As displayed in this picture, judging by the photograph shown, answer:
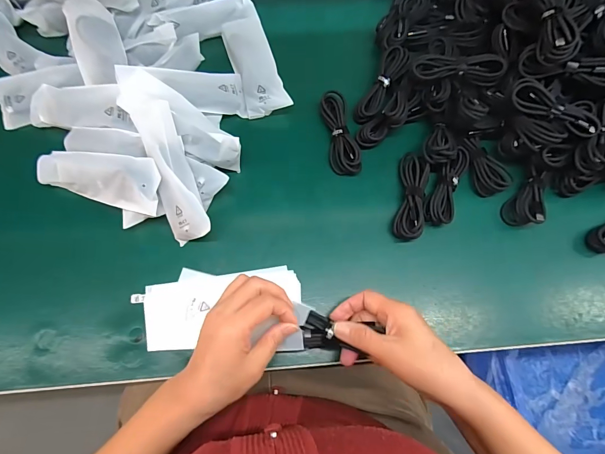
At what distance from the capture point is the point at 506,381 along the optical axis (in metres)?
0.88

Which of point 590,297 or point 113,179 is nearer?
point 113,179

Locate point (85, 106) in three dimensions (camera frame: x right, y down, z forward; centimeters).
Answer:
(-26.3, -14.6, 40.2)

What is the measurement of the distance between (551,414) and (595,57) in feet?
3.62

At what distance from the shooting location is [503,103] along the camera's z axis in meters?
0.44

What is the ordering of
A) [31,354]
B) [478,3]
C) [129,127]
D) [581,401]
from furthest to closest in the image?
[581,401]
[478,3]
[129,127]
[31,354]

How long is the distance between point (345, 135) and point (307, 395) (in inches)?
12.57

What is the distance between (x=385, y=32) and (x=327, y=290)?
368 millimetres

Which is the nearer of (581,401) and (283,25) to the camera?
(283,25)

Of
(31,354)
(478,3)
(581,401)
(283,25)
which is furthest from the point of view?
(581,401)

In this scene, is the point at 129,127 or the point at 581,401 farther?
the point at 581,401

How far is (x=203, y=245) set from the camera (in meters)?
0.40

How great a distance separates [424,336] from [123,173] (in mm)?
344

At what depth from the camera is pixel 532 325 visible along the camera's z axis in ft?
1.30

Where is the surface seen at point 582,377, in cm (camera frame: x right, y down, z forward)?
(88.9, 47.9, 111.9)

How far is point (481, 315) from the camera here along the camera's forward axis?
0.40 meters

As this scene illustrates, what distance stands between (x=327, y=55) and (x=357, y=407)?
483 mm

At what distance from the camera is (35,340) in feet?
1.15

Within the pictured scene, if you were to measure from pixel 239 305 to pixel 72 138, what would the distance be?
307mm

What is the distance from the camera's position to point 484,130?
453mm

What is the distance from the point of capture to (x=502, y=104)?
17.48 inches

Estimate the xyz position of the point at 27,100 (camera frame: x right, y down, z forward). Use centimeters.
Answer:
(-35.0, -16.1, 42.1)

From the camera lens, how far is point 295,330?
32.2cm
